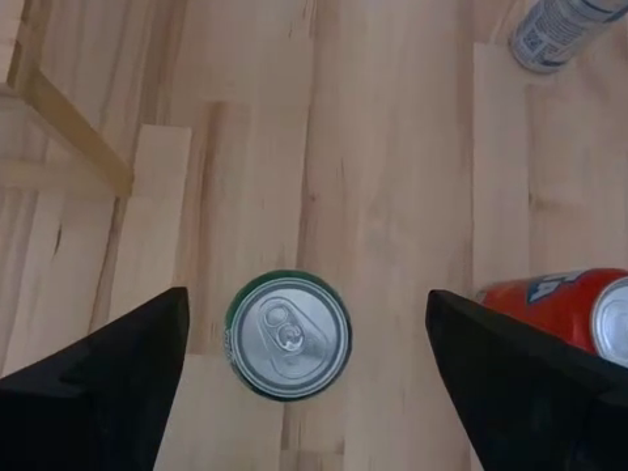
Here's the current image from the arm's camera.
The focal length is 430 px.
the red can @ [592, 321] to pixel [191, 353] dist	24.7 cm
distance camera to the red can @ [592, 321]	21.9 cm
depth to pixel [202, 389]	30.0 cm
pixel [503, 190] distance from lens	35.6 cm
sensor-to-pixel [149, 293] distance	30.9 cm
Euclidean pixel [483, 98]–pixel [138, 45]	29.5 cm
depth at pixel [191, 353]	30.4 cm
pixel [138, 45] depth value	34.5 cm
